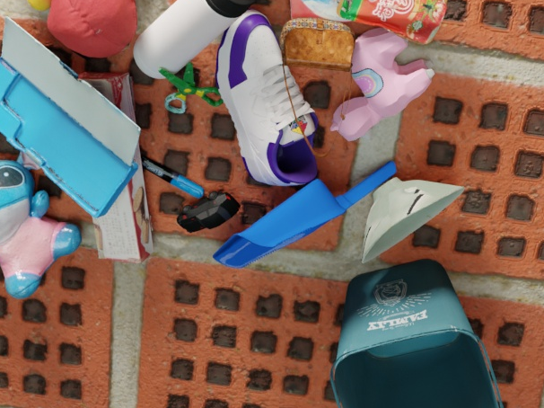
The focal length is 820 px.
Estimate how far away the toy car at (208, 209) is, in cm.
116.3
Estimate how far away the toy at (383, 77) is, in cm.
108.2
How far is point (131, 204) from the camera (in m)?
1.125
